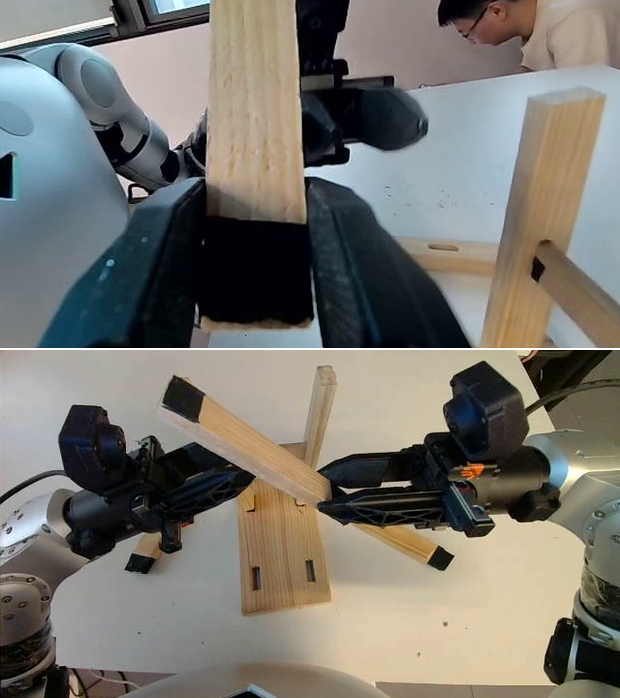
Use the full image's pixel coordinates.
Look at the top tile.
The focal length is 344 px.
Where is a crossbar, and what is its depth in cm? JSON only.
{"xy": [588, 299], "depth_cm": 19.0}
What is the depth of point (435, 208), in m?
0.460
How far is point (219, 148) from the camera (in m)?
0.101
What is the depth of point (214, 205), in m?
0.096
